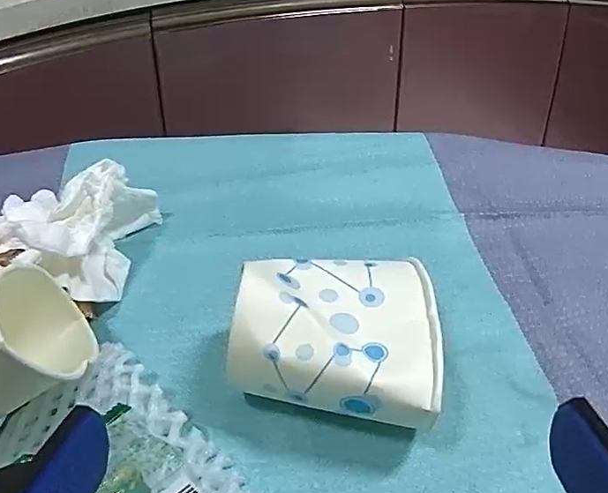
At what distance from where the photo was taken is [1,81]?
54.9 centimetres

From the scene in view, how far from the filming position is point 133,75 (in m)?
0.617

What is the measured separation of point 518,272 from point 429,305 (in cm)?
9.4

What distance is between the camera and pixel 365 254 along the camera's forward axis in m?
0.286

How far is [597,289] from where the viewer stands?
0.865 feet

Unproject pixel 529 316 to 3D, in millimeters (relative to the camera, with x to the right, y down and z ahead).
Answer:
(111, 34, 251)

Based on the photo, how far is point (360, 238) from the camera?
11.67 inches

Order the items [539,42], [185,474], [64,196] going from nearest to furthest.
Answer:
[185,474] → [64,196] → [539,42]

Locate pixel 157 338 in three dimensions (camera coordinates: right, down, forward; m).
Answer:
(-0.069, 0.043, 0.244)

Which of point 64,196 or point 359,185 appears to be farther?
point 359,185

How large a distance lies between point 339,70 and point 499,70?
11.47 inches

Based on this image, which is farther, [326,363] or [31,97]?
[31,97]

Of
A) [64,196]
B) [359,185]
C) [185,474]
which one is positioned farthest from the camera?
[359,185]

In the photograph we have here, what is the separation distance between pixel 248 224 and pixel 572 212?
0.202 metres

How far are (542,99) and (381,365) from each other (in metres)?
0.868

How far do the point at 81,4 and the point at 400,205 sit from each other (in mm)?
456

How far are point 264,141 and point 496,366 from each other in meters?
0.222

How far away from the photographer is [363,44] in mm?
703

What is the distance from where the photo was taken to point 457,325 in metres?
0.248

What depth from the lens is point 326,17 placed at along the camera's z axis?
0.660 m

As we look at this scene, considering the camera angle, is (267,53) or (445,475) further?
(267,53)

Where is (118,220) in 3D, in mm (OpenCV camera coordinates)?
(-104, -15, 292)

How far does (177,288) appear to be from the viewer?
270mm
